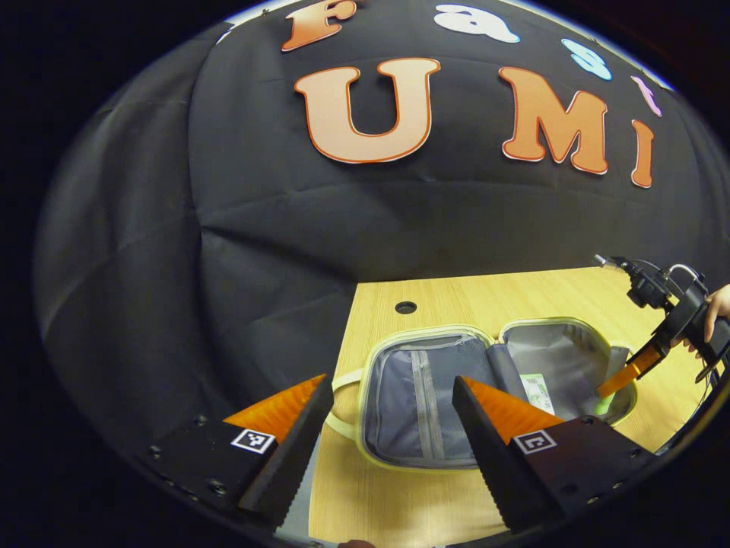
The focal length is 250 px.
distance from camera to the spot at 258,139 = 20.6in
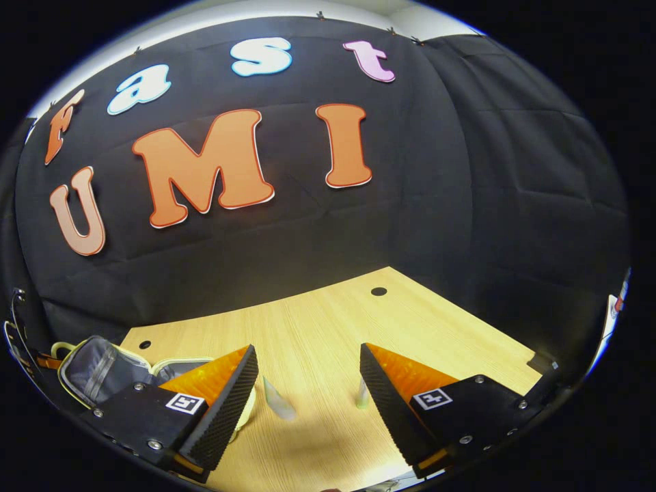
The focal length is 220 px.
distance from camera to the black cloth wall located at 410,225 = 31.3in
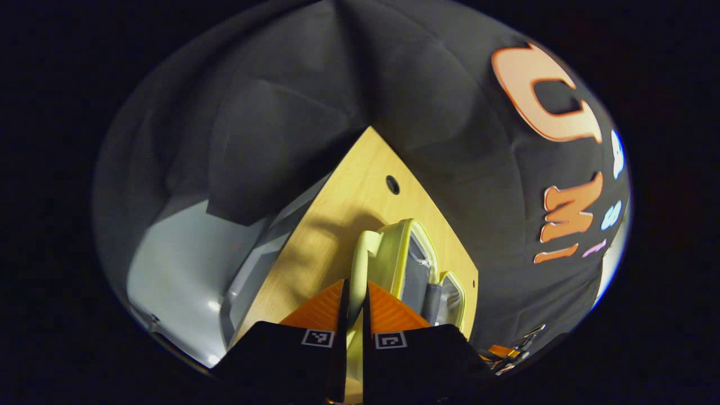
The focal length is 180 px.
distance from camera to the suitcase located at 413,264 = 11.9in
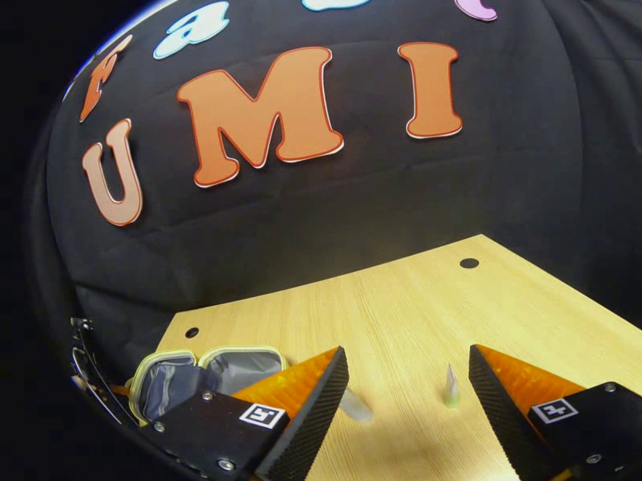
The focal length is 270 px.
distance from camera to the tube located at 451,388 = 10.3in
